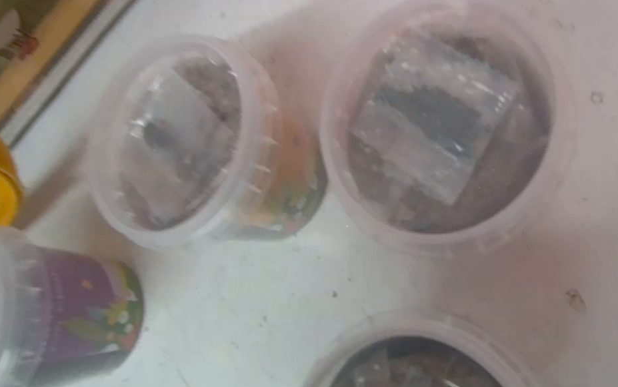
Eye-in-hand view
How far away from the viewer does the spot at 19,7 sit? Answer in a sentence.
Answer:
Along the camera's viewing axis, the spot at 19,7 is 0.260 m out.
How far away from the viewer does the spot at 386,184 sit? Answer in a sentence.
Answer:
Along the camera's viewing axis, the spot at 386,184 is 0.122 m out.
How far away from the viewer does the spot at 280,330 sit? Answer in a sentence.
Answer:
Along the camera's viewing axis, the spot at 280,330 is 0.197 m out.
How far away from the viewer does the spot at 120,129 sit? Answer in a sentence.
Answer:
Along the camera's viewing axis, the spot at 120,129 is 0.173 m out.
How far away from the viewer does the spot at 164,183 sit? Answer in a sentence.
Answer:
Along the camera's viewing axis, the spot at 164,183 is 0.161 m out.
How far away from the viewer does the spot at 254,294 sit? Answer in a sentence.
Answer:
Along the camera's viewing axis, the spot at 254,294 is 0.206 m out.
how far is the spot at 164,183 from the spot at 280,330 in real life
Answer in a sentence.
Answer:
Going straight from the spot at 280,330 to the spot at 164,183 covers 0.077 m.
